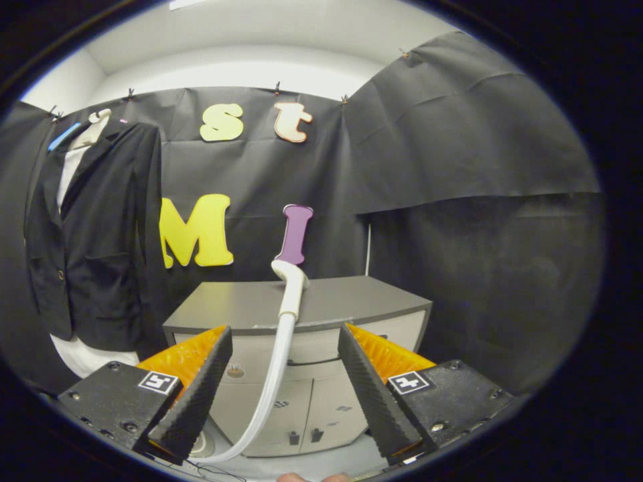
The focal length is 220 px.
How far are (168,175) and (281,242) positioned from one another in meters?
0.583

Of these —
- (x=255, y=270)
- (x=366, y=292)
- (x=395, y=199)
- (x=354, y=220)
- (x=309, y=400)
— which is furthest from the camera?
(x=354, y=220)

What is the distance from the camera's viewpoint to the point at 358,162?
909 mm

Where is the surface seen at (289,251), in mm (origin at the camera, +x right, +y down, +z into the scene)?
(-135, 51, 915)

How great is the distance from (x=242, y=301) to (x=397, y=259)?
0.606m

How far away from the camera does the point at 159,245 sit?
364 millimetres

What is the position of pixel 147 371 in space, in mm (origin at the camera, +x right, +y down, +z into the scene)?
(-74, 68, 52)

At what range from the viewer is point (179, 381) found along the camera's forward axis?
0.186 feet

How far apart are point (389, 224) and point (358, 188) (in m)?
0.229

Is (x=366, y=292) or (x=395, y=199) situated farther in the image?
(x=395, y=199)

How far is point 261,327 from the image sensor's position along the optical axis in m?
0.316

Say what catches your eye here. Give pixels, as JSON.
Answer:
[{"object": "white shirt", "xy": [70, 173]}]

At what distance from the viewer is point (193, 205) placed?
720mm

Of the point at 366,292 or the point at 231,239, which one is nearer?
the point at 366,292

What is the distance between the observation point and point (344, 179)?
3.163 feet

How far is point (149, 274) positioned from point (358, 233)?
82.5 cm

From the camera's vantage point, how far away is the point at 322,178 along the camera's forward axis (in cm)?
94.9

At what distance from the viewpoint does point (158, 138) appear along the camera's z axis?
1.187 ft
